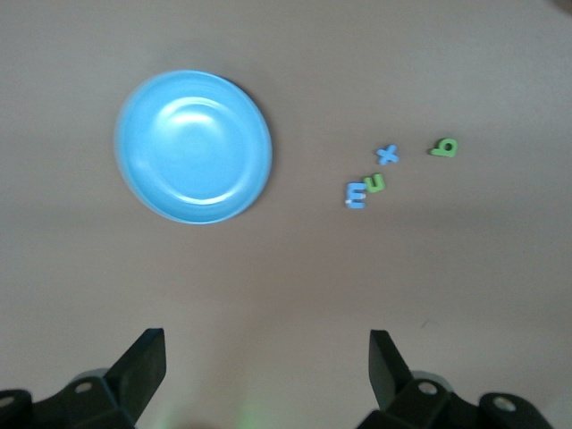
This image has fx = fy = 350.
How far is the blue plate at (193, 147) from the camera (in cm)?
45.6
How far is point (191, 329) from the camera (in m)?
0.57
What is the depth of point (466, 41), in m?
0.43
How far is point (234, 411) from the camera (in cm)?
61.9
